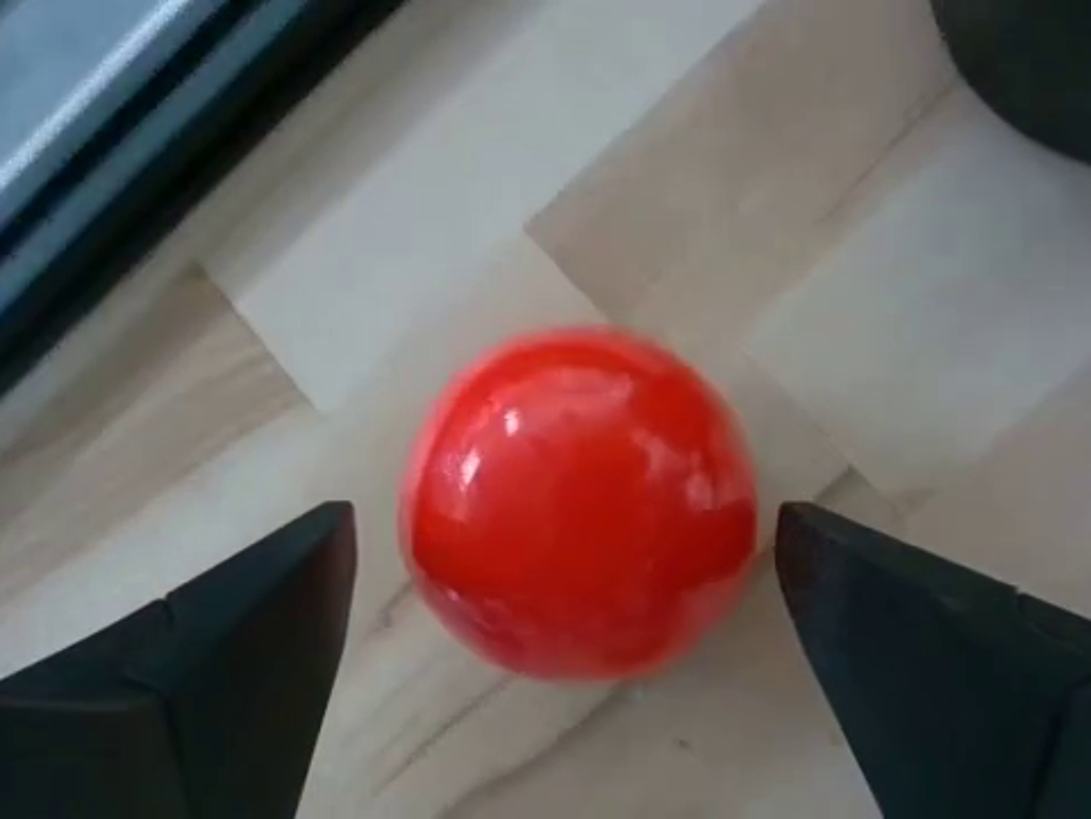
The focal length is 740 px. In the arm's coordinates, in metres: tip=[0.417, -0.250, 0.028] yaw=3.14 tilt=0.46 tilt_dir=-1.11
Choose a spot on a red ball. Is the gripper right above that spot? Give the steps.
Red ball: at (578, 503)
Going straight down, the gripper lands at: (588, 530)
Gap right in the image ≈ 0.000 m
Gap up in the image ≈ 0.005 m
Image right, in the arm's axes = (cos(yaw), sin(yaw)) = (cos(3.14), sin(3.14)) = (-1.000, 0.002)
Image up, in the arm's axes = (-sin(yaw), cos(yaw)) = (-0.002, -1.000)
Move = gap right × image right + gap up × image up = 0.000 × (-1.000, 0.002) + 0.005 × (-0.002, -1.000) = (0.000, -0.005) m
Goal = tip + move = (0.417, -0.250) + (0.000, -0.005) = (0.417, -0.255) m
Distance to move = √(0.000² + (-0.005)²) = 0.005 m
Lined up (within 0.02 m)? 0.005 < 0.02, so yes
